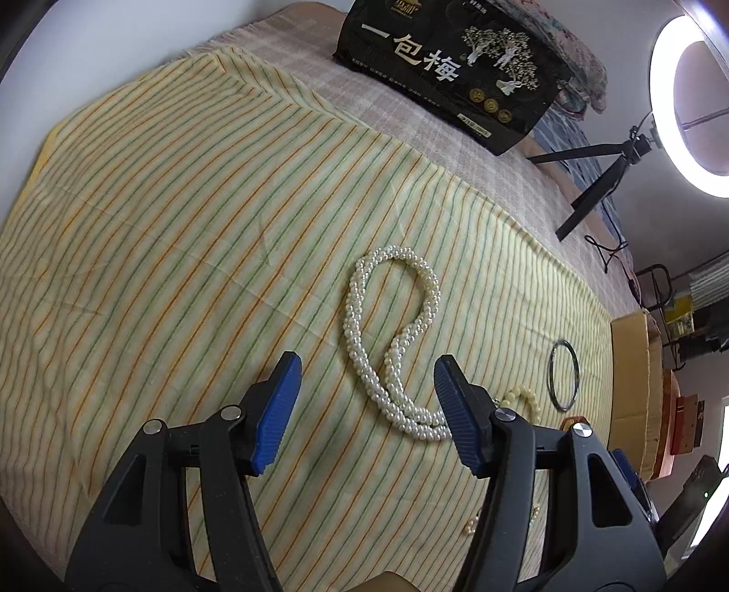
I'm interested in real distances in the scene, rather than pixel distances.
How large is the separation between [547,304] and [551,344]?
3.9 centimetres

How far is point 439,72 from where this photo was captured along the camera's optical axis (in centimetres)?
21.8

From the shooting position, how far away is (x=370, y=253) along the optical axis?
162 mm

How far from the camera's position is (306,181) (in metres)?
0.16

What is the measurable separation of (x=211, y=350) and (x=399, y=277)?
0.11 metres

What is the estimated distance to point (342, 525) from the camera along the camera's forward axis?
10.9 centimetres

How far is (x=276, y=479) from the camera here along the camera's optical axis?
10.6cm

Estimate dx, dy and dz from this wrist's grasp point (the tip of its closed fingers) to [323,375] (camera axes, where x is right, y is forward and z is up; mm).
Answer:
(-20, 1, -8)

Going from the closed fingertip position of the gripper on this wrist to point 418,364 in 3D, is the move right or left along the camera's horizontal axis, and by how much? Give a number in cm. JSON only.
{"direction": "right", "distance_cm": 3.0}

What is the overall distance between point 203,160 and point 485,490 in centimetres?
28.4

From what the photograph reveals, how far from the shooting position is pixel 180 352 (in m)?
0.11

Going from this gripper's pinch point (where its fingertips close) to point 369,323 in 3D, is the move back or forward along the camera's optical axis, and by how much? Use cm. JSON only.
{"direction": "forward", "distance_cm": 1.9}

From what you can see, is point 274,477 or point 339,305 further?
point 339,305

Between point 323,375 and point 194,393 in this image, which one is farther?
point 323,375

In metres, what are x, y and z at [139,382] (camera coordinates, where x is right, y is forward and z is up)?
(-0.105, 0.093, -0.044)

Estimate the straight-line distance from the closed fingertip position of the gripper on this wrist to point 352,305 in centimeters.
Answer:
3.1

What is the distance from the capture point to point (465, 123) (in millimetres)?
262

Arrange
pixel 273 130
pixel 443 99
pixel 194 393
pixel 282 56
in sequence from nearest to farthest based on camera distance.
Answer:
pixel 194 393 → pixel 273 130 → pixel 282 56 → pixel 443 99

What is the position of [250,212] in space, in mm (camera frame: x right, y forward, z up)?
(-62, 140, 41)

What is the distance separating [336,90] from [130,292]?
22.5cm

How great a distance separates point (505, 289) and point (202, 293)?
0.21 metres

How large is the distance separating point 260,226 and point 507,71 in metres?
0.29

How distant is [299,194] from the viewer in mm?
155

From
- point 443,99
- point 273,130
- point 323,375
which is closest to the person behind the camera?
point 323,375

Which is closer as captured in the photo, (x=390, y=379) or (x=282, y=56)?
(x=390, y=379)

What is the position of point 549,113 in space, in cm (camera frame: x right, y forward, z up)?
(62.1, 66.0, 58.9)

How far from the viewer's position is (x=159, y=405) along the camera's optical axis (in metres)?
0.09
